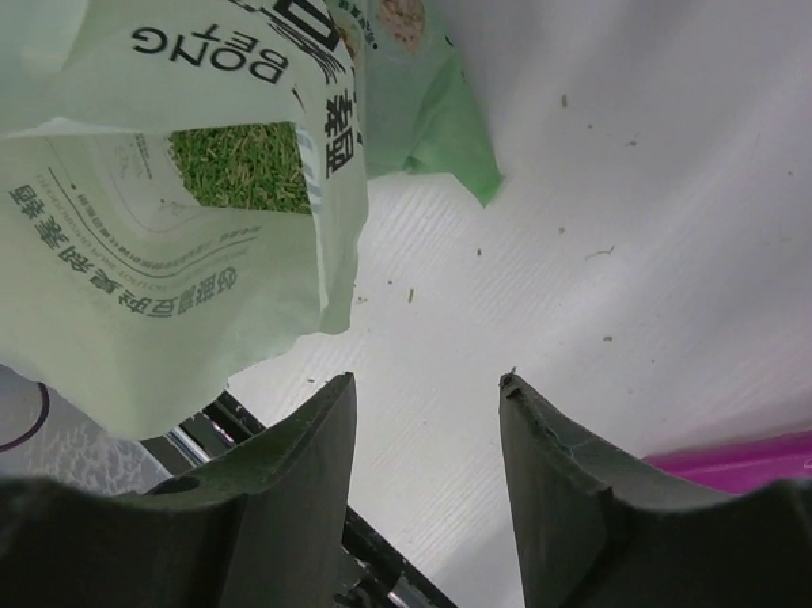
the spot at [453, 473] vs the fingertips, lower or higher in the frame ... lower
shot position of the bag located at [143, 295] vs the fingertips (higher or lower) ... higher
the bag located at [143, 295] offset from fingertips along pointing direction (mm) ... 60
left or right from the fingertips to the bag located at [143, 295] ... left
